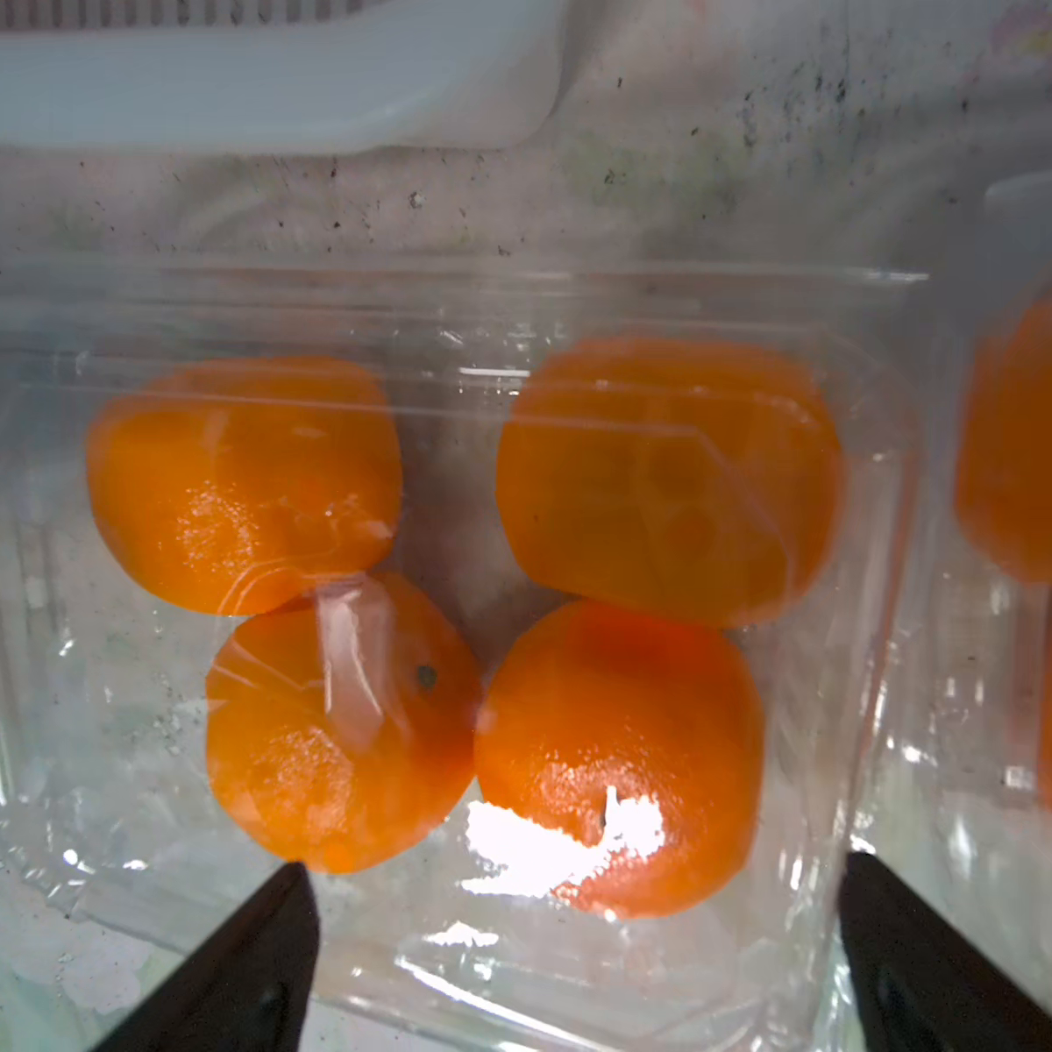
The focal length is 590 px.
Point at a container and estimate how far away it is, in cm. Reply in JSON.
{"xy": [463, 962], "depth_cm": 22.4}
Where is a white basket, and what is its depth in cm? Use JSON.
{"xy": [89, 74], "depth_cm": 8.8}
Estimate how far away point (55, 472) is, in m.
0.237
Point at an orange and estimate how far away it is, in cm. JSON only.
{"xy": [247, 458], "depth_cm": 13.4}
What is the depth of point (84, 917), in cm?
27.7
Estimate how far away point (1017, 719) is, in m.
0.162
